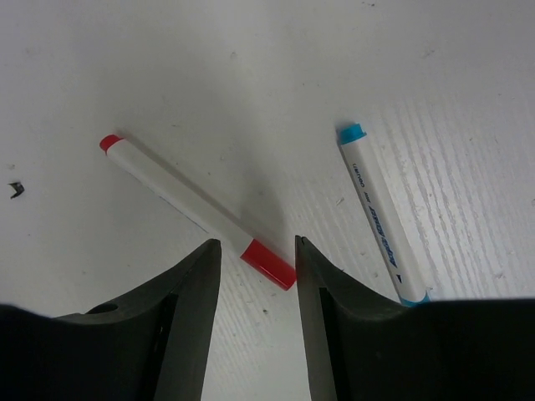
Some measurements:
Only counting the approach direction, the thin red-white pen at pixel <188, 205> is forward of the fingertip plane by 3.0 centimetres.
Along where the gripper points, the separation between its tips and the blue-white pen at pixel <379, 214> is 1.8 centimetres.
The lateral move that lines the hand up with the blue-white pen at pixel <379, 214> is 5.9 centimetres to the right.
